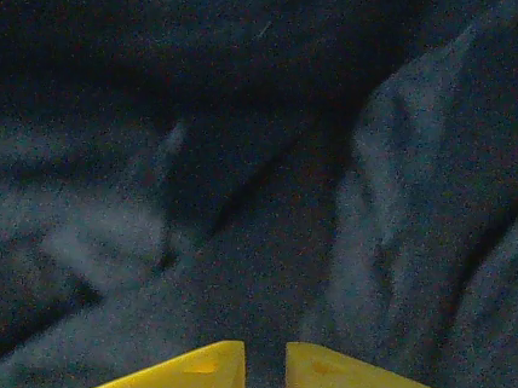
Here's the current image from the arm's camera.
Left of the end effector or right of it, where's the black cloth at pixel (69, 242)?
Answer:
Left
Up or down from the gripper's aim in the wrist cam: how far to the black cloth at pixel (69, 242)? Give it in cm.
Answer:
Up 1.1 centimetres
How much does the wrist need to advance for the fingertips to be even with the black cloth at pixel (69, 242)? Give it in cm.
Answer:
Around 2.6 centimetres
